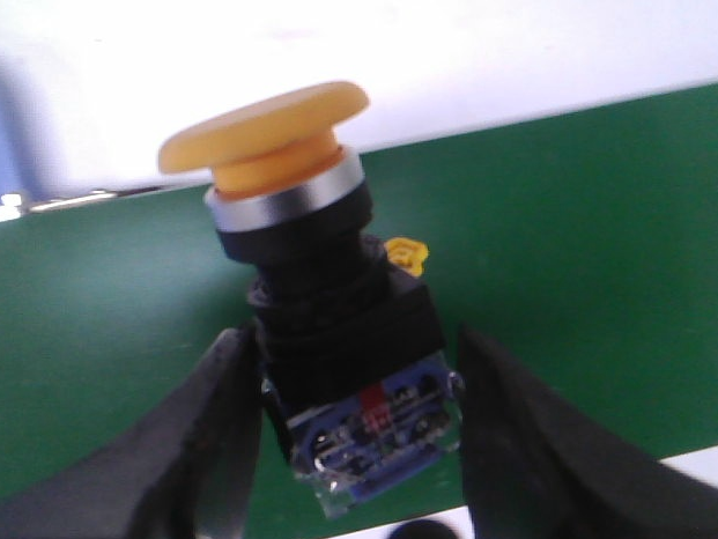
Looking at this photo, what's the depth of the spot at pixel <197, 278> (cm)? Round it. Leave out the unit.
22
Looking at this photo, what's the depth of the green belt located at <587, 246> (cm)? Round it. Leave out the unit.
23
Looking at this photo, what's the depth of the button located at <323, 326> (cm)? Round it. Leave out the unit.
11
